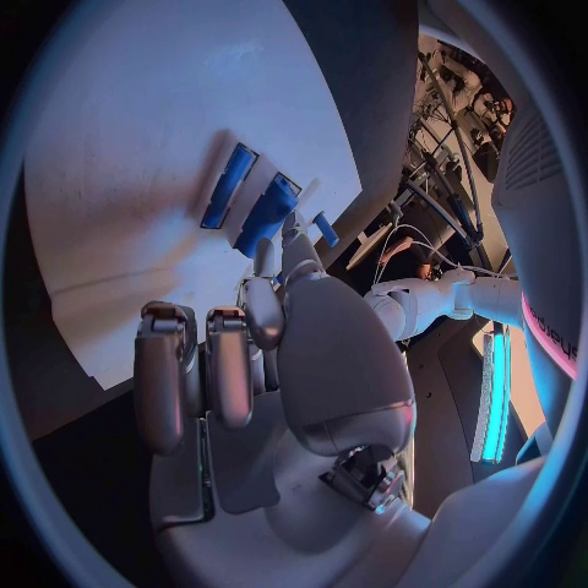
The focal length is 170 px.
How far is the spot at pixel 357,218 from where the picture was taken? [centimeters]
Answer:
42.8
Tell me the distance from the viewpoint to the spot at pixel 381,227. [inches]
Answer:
56.4
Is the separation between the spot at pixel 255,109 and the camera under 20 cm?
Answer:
yes
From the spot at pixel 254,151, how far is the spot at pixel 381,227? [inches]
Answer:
66.5
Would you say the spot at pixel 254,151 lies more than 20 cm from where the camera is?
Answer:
no
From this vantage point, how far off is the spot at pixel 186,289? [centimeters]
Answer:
16.0
